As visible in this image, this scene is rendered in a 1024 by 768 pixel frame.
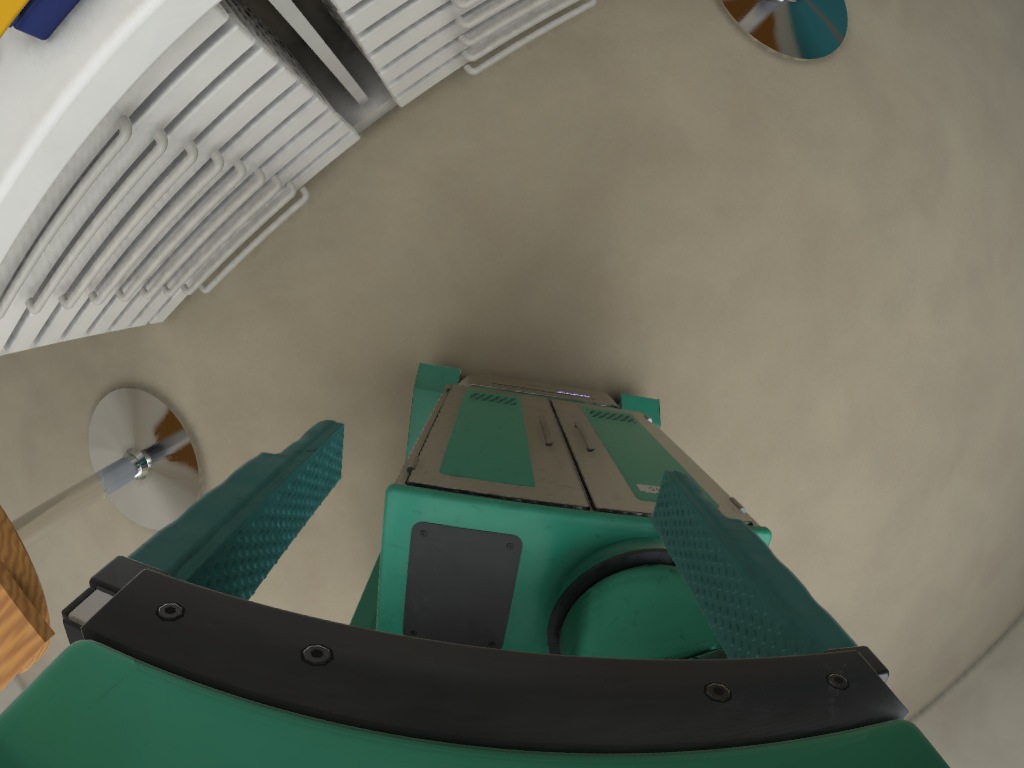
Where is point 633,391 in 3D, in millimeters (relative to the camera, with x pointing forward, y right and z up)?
(1253, 295, -18)

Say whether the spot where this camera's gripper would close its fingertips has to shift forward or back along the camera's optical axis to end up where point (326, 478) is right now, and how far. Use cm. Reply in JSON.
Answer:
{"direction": "back", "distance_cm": 2.3}

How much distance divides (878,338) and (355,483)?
1493mm

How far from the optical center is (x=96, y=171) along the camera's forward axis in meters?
0.442

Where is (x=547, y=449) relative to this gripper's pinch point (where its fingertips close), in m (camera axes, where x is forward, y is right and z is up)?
(0.463, 0.049, -0.047)

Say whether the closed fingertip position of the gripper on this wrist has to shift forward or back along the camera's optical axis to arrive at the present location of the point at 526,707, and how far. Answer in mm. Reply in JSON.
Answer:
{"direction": "back", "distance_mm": 145}

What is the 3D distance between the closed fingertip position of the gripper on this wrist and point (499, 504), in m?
0.283

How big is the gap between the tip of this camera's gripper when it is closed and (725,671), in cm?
14.0

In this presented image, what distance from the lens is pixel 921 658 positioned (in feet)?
4.967

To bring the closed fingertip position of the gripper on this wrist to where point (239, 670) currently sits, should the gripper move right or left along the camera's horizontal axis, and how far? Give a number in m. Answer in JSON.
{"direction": "left", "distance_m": 0.032}

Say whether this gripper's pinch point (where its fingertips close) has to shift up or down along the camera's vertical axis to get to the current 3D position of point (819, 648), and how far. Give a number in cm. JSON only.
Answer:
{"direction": "down", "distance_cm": 2.1}

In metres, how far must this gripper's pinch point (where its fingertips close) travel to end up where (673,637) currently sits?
0.275

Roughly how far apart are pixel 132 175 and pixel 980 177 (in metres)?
2.149

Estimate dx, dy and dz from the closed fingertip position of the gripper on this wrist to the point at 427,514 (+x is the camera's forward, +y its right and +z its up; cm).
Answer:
(27.1, -7.5, -8.5)

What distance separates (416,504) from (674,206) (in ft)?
3.264

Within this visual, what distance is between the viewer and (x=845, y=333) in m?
1.232

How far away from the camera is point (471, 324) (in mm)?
1214

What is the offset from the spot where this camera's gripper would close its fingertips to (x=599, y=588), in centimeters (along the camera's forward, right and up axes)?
(22.8, 8.1, -14.3)

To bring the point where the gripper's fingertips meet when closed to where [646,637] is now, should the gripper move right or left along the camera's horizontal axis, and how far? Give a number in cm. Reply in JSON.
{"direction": "right", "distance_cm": 11.3}

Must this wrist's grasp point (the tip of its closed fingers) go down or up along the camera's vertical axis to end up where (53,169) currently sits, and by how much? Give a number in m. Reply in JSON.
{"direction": "up", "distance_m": 0.241}
